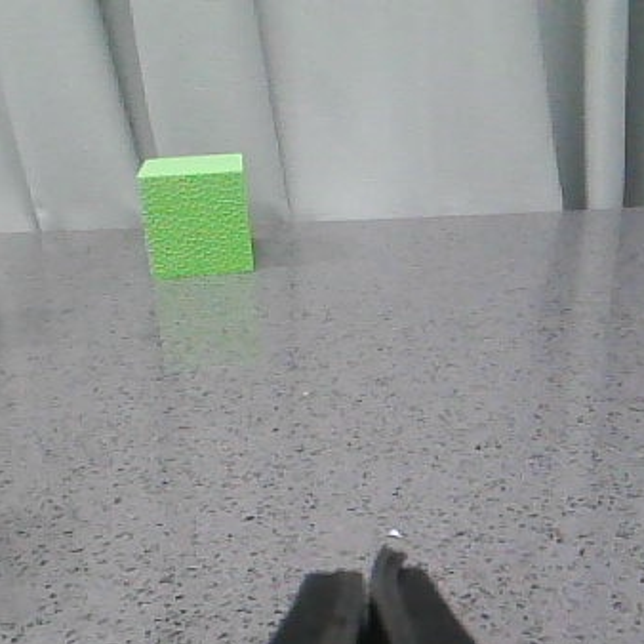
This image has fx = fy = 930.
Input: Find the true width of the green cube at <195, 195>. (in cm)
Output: 6cm
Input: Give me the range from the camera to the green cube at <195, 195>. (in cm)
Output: 54cm
